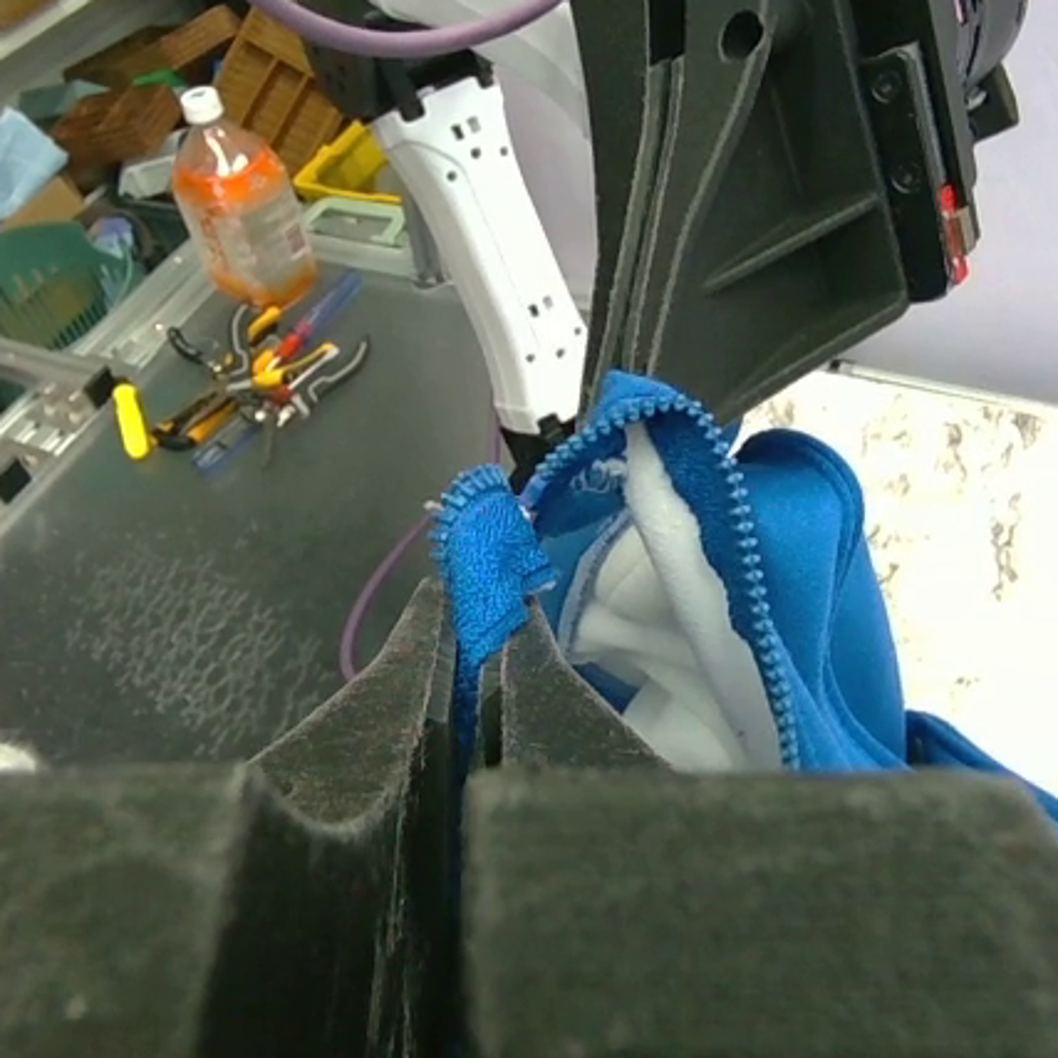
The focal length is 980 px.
**Question:** I need the width of the orange bottle. (Unit: m) Tell me briefly.
**Answer:** roughly 0.098 m

**Question:** What depth would a depth sensor at the camera report for the orange bottle in m? Tell me briefly.
**Answer:** Depth: 0.824 m.

